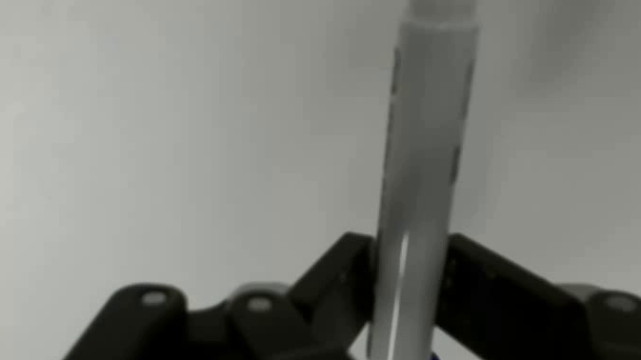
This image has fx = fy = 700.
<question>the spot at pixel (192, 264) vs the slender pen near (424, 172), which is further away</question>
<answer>spot at pixel (192, 264)</answer>
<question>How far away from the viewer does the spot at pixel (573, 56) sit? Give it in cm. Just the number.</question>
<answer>24.7</answer>
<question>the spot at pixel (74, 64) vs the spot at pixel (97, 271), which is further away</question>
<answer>spot at pixel (97, 271)</answer>
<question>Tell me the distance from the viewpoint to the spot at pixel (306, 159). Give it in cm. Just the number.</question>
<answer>27.1</answer>
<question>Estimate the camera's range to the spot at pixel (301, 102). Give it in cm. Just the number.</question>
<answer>25.5</answer>
